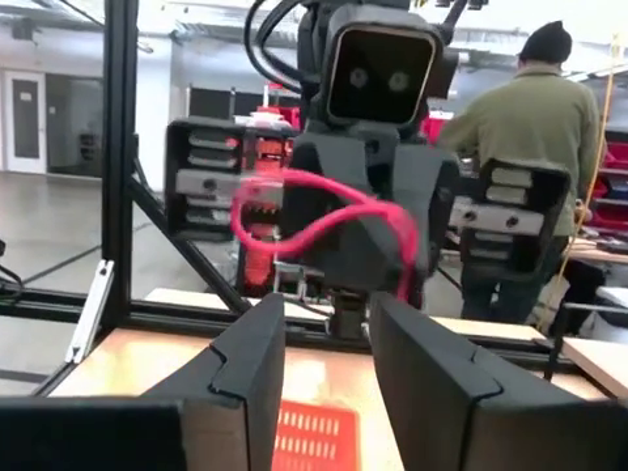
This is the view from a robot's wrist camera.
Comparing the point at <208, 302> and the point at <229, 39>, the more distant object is the point at <229, 39>.
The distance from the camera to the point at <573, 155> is 1.59 m.
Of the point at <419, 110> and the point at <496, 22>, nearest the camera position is the point at <419, 110>.
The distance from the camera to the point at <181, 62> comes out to 4.39 m.
